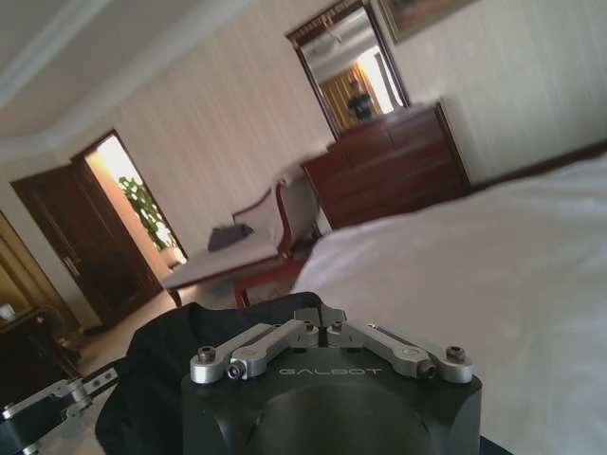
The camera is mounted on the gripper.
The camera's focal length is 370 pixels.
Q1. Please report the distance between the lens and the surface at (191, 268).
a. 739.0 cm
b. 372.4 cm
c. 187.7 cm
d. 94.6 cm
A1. b. 372.4 cm

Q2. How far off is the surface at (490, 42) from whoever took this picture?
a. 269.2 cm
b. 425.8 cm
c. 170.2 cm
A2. a. 269.2 cm

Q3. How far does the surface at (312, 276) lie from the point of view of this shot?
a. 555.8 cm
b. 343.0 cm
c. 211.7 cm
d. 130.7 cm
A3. d. 130.7 cm

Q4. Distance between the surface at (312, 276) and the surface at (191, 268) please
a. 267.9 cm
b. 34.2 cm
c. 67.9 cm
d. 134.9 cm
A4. a. 267.9 cm

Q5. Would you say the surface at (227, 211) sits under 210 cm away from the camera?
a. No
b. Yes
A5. a. No

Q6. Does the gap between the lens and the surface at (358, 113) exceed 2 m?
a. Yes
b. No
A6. a. Yes

